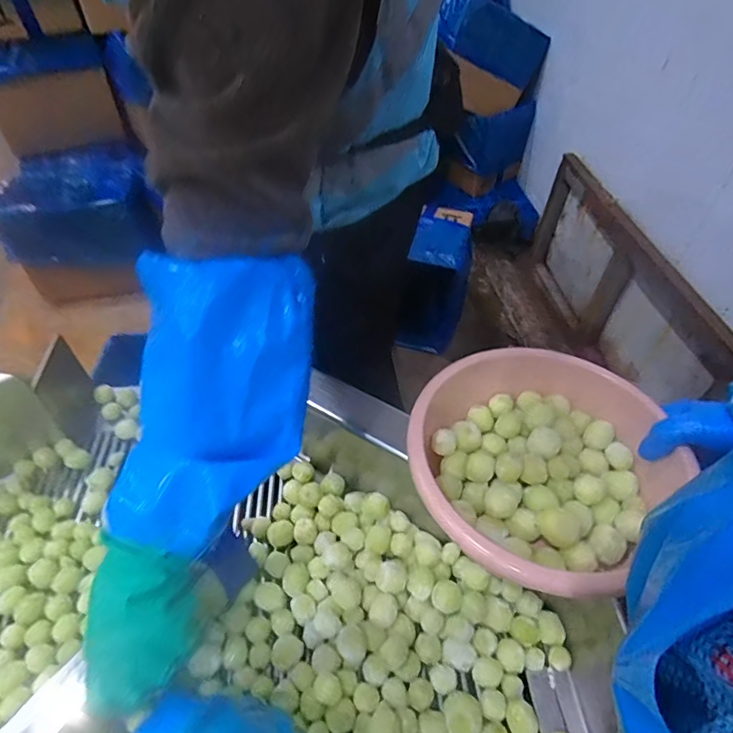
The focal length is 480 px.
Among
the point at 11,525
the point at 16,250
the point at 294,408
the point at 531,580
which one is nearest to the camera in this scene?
the point at 531,580

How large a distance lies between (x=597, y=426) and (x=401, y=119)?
0.42 meters

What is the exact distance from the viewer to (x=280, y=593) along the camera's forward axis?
55.9cm

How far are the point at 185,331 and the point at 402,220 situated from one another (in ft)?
5.20

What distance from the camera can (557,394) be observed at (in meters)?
0.51

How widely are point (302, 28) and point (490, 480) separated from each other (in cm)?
38.9

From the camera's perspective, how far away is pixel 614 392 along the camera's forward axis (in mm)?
471

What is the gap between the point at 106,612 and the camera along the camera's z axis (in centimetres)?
40.9

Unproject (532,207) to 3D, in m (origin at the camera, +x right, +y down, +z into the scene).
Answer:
(0.752, -0.717, 2.166)

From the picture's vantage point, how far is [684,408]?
42.5cm

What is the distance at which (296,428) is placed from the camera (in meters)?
0.42

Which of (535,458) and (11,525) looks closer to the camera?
(535,458)

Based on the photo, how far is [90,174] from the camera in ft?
5.70

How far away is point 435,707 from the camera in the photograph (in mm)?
492

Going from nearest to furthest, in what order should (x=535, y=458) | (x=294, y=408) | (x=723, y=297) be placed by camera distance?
(x=294, y=408), (x=535, y=458), (x=723, y=297)

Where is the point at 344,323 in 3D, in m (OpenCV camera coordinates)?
(-0.089, -0.169, 1.889)

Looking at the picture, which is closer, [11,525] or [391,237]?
[11,525]

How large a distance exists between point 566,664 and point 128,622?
431 millimetres

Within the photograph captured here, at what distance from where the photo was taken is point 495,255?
2168 millimetres

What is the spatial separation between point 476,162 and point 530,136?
0.24m

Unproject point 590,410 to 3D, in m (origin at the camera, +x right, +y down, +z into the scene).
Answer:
(0.230, 0.045, 0.493)

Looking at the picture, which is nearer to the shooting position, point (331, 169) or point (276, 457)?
point (276, 457)

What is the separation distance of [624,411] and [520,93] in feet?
6.38
